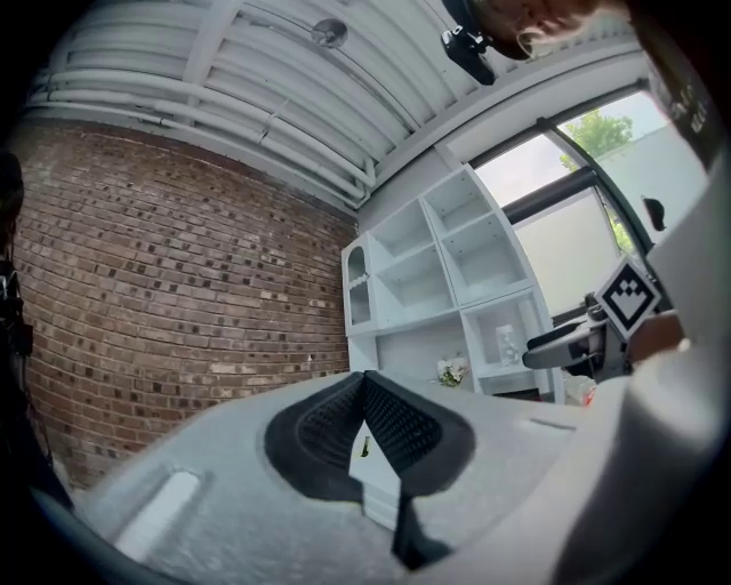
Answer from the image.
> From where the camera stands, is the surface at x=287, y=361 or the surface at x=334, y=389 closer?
The surface at x=334, y=389.
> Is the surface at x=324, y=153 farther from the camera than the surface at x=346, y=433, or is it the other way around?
The surface at x=324, y=153.
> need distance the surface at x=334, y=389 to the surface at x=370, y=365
112.8 cm.
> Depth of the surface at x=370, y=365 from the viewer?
110.7 cm.
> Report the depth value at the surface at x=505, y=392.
59.3 cm.
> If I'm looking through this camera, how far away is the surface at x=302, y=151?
110.8 cm.
